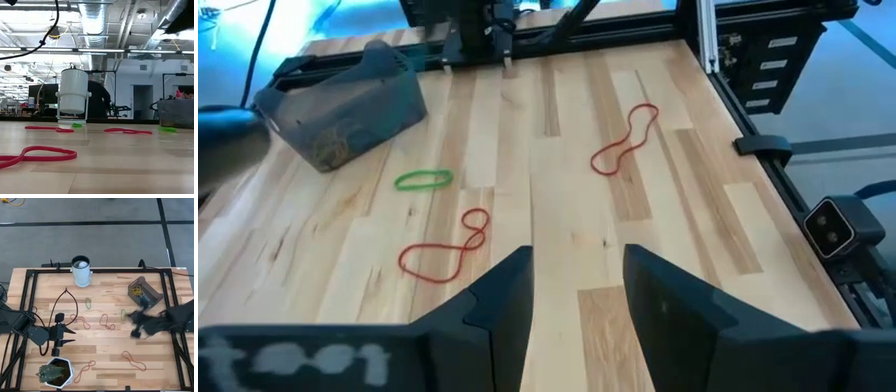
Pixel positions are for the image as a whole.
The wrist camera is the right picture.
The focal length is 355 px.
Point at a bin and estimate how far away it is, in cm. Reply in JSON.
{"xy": [345, 104], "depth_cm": 45.4}
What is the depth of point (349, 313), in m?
0.352
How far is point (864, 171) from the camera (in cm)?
147.3
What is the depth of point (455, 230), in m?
0.404
